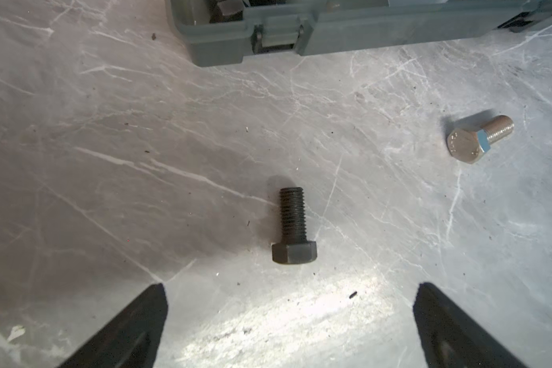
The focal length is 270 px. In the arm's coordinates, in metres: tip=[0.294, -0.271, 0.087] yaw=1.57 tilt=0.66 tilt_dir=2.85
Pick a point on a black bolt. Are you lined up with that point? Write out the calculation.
Black bolt: at (294, 250)
Where the gripper would land if it went straight down: (262, 254)
Gap right in the image ≈ 0.014 m
Gap up in the image ≈ 0.006 m
Image right, in the arm's axes = (cos(yaw), sin(yaw)) = (cos(1.57), sin(1.57)) = (0.001, 1.000)
Image up, in the arm's axes = (-sin(yaw), cos(yaw)) = (-1.000, 0.001)
Move = gap right * image right + gap up * image up = 0.014 * (0.001, 1.000) + 0.006 * (-1.000, 0.001) = (-0.006, 0.014) m
Goal = tip + move = (0.294, -0.271) + (-0.006, 0.014) = (0.288, -0.257) m
Length of the move = sqrt((-0.006)^2 + 0.014^2) = 0.015 m
Lined up (within 0.02 m)? 0.015 < 0.02, so yes
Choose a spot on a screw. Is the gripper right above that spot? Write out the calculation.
Screw: at (469, 144)
Where the gripper would land if it went straight down: (262, 254)
Gap right in the image ≈ 0.141 m
Gap up in the image ≈ 0.066 m
Image right, in the arm's axes = (cos(yaw), sin(yaw)) = (cos(1.57), sin(1.57)) = (0.001, 1.000)
Image up, in the arm's axes = (-sin(yaw), cos(yaw)) = (-1.000, 0.001)
Move = gap right * image right + gap up * image up = 0.141 * (0.001, 1.000) + 0.066 * (-1.000, 0.001) = (-0.066, 0.141) m
Goal = tip + move = (0.294, -0.271) + (-0.066, 0.141) = (0.228, -0.130) m
Length of the move = sqrt((-0.066)^2 + 0.141^2) = 0.156 m
Lined up (within 0.02 m)? 0.156 >= 0.02, so no
